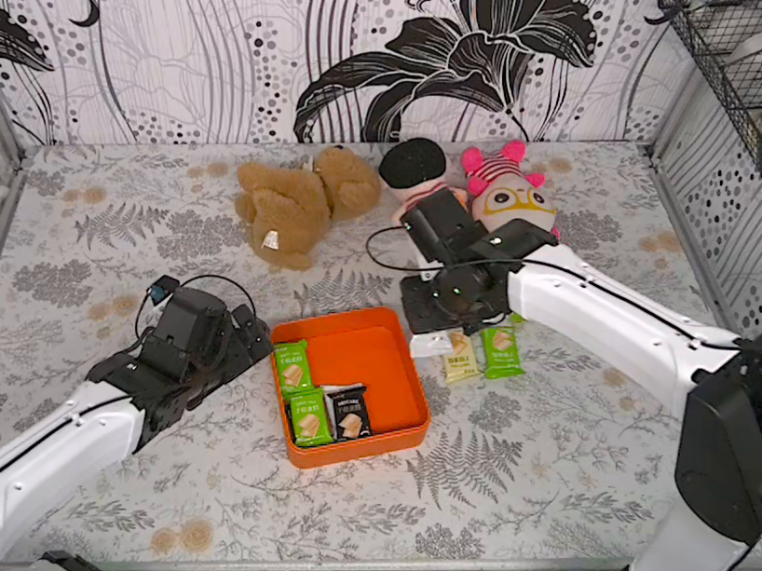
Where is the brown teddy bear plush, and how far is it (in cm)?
(289, 213), 101.2 cm
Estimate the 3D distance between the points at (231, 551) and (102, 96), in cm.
75.7
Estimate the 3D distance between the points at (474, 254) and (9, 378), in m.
0.69
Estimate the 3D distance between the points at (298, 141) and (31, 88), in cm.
47.4
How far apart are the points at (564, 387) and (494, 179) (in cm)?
34.5
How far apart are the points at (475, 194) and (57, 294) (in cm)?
68.0
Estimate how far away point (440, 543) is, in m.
0.82
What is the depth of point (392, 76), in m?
1.17
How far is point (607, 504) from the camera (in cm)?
84.3
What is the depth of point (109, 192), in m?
1.18
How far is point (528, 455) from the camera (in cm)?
88.6
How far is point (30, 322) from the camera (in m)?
1.02
